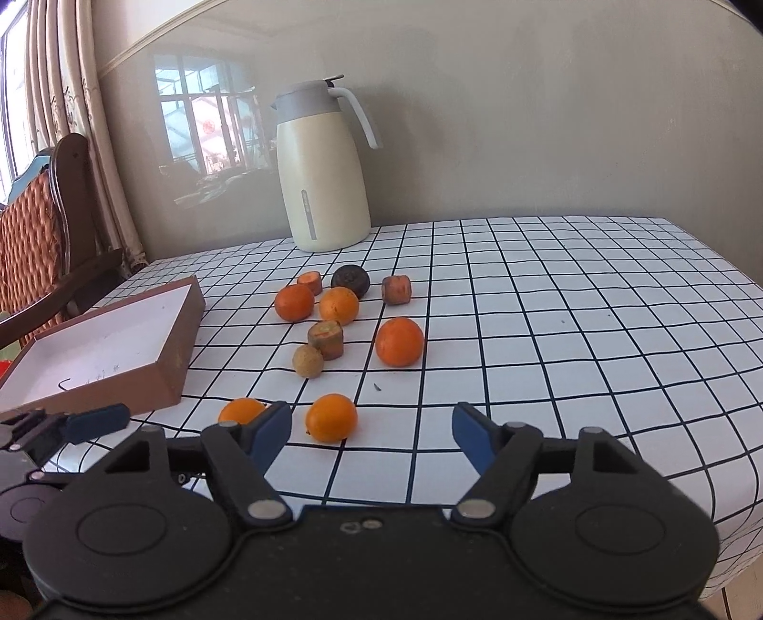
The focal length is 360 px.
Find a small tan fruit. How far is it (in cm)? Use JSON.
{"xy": [308, 360], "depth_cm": 27.3}
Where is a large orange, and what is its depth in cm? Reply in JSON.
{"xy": [398, 345], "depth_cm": 26.6}
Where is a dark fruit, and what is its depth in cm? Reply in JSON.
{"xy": [351, 276], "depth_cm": 38.4}
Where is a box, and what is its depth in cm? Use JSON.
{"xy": [125, 352], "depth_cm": 36.7}
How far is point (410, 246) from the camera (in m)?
0.505
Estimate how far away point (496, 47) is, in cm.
43.7
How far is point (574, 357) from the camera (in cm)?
24.9
